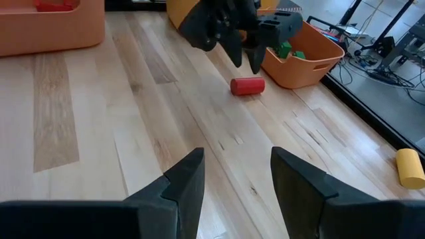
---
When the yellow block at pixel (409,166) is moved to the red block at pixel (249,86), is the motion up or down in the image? up
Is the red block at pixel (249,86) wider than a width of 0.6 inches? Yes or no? yes
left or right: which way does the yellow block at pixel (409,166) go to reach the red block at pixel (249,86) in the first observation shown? left
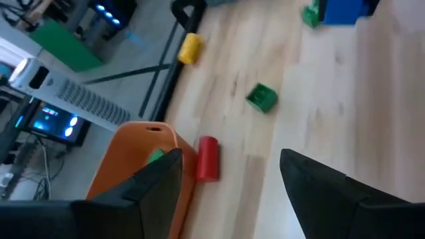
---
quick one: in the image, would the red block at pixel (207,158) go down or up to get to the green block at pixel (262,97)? up
